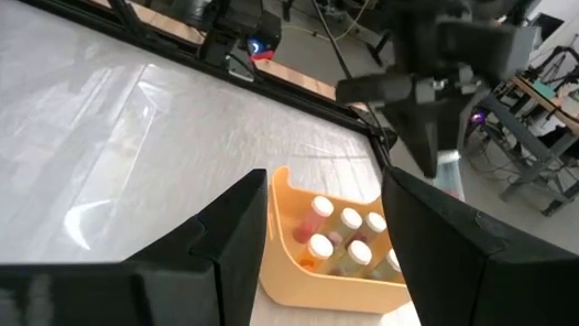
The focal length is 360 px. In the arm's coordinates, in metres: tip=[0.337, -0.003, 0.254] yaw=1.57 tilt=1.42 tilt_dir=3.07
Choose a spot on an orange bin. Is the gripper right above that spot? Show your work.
Orange bin: pixel (323, 260)
Going straight down, the gripper lands: below the image
Error right in the image ≈ 0.116 m
Error up in the image ≈ 0.162 m
Image right, in the arm's axes = (cos(yaw), sin(yaw)) = (cos(1.57), sin(1.57)) = (0.001, 1.000)
Image up, in the arm's axes = (-sin(yaw), cos(yaw)) = (-1.000, 0.001)
Move = error right · image right + error up · image up = 0.116 · (0.001, 1.000) + 0.162 · (-1.000, 0.001) = (-0.162, 0.116) m
Goal = tip + move = (0.337, -0.003) + (-0.162, 0.116) = (0.175, 0.113) m
Length of the move = √((-0.162)² + 0.116²) = 0.199 m
Lined up (within 0.02 m)? 0.199 ≥ 0.02, so no
